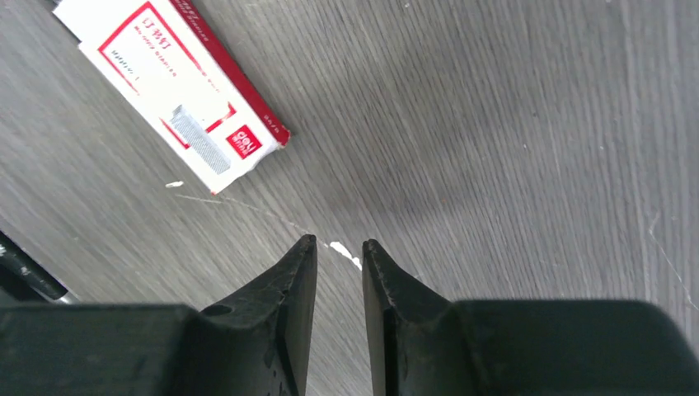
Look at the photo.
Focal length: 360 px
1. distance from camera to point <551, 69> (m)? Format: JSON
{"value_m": 0.134}
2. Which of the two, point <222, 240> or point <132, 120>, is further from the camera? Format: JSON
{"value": "point <222, 240>"}
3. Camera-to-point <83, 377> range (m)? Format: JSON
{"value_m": 0.030}
